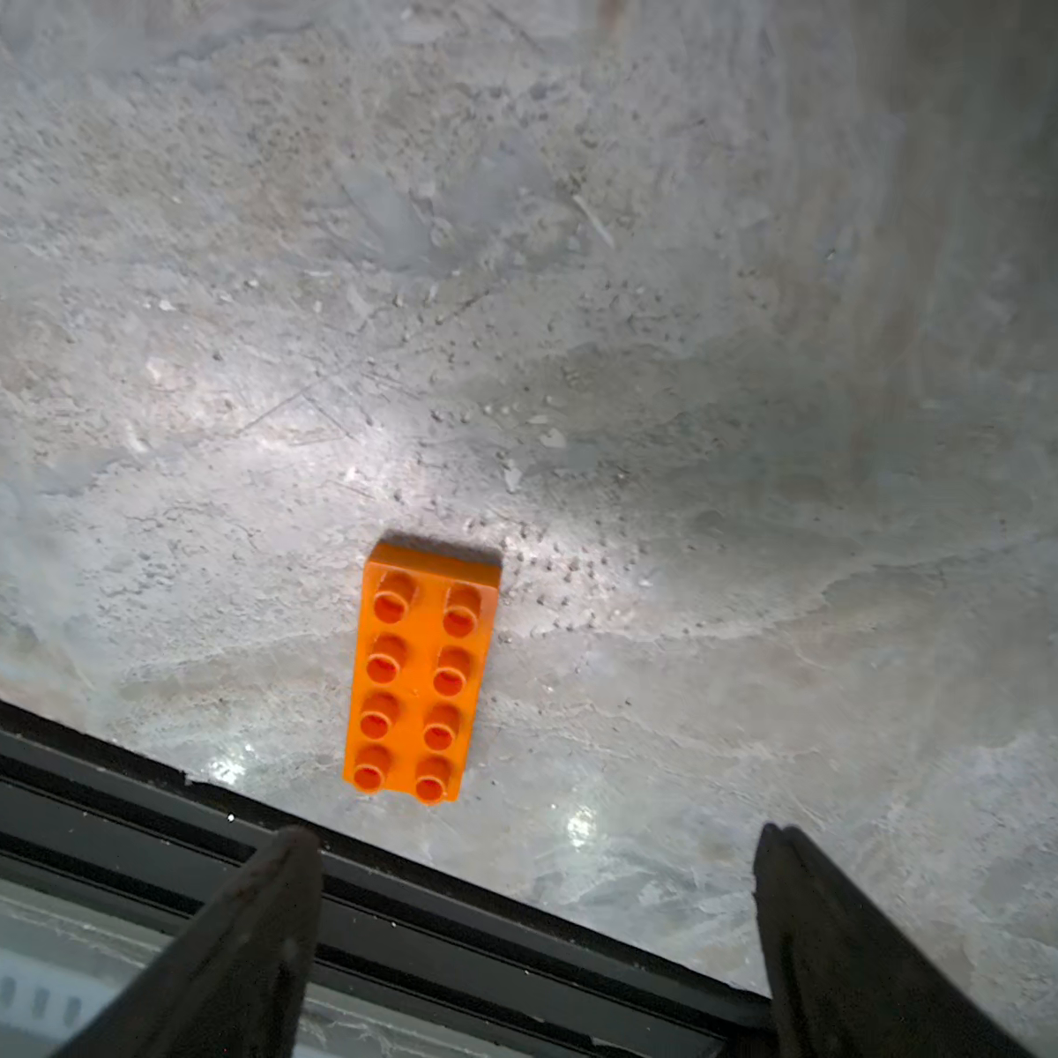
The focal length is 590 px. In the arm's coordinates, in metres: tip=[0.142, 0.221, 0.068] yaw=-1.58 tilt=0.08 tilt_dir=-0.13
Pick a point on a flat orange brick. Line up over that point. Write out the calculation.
Flat orange brick: pixel (419, 674)
Going straight down, the gripper lands at: (529, 632)
Offset right in the picture ≈ -0.028 m
Offset up in the picture ≈ -0.005 m
Picture right, in the arm's axes = (cos(yaw), sin(yaw)) = (cos(-1.58), sin(-1.58)) = (-0.009, -1.000)
Picture up, in the arm's axes = (-sin(yaw), cos(yaw)) = (1.000, -0.009)
Move = offset right · picture right + offset up · picture up = -0.028 · (-0.009, -1.000) + (-0.005) · (1.000, -0.009) = (-0.005, 0.028) m
Goal = tip + move = (0.142, 0.221) + (-0.005, 0.028) = (0.137, 0.249) m
Distance to move = √((-0.005)² + 0.028²) = 0.028 m
Lined up before moving (within 0.02 m)? 0.028 ≥ 0.02, so no
